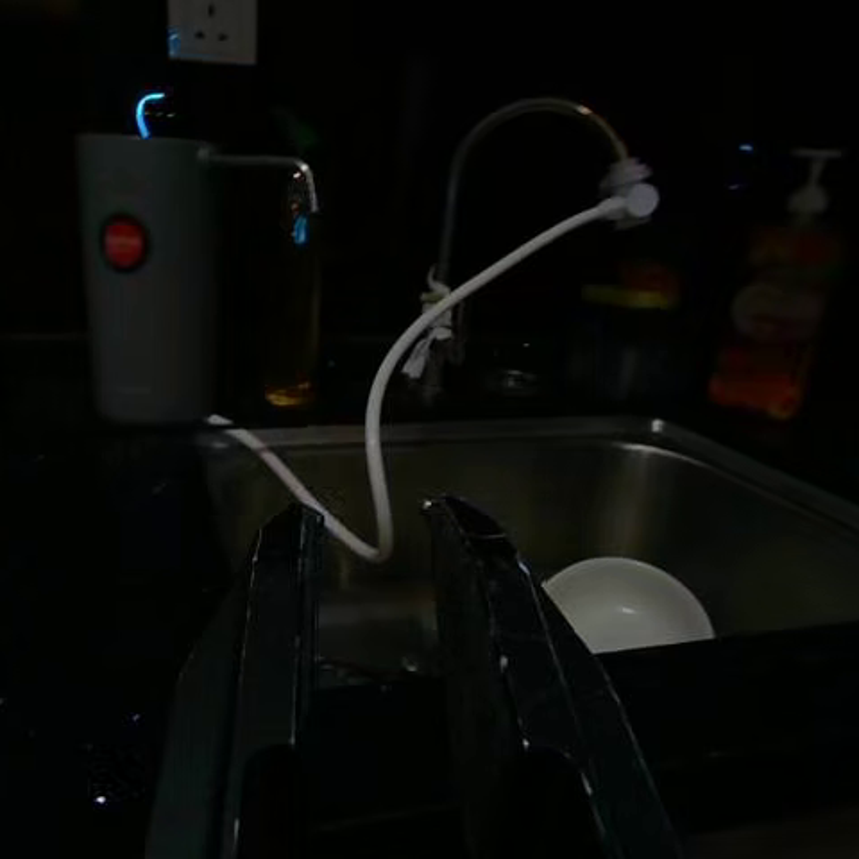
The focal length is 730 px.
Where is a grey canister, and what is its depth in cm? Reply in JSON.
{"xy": [144, 188], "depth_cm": 56.8}
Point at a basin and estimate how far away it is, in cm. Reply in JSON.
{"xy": [772, 550], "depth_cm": 64.8}
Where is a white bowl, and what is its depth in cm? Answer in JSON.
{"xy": [621, 603], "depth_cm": 69.0}
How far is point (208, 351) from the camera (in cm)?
64.6
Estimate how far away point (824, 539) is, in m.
0.607
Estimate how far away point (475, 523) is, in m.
0.093
